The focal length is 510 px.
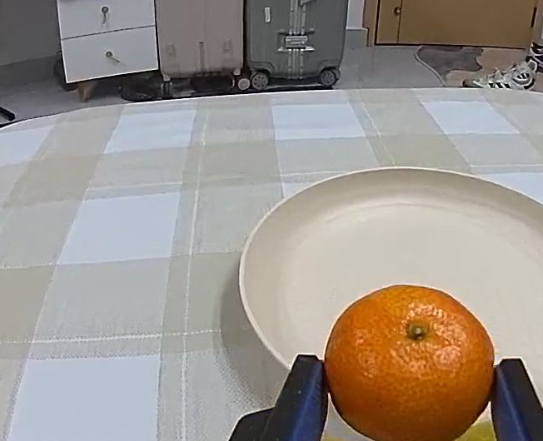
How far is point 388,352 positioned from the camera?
11.2 cm

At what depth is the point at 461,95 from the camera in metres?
0.59

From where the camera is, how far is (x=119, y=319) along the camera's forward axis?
30.6 centimetres

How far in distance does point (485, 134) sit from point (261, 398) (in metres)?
0.38

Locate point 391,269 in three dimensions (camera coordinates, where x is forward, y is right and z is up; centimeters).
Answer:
(32.3, 7.7, -3.1)

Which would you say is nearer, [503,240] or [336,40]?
[503,240]

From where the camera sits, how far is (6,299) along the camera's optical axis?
12.73 inches

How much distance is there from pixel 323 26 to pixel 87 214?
1.89 meters

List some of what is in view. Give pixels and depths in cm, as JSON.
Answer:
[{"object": "checked tablecloth", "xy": [89, 256], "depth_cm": 35.8}, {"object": "orange mandarin", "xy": [411, 357], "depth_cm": 10.9}, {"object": "cream plate", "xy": [422, 231], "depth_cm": 35.2}]

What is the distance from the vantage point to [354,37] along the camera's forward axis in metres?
3.06

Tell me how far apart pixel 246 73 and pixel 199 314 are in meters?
1.99

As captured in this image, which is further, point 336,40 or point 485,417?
point 336,40

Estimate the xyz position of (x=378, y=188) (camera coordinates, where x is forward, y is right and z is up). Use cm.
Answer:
(37.8, 8.0, 2.4)

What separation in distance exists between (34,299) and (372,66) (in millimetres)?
2564

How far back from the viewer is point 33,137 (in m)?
0.54

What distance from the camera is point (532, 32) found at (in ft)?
9.93

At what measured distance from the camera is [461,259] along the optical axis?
32.5 cm

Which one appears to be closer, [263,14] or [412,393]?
[412,393]
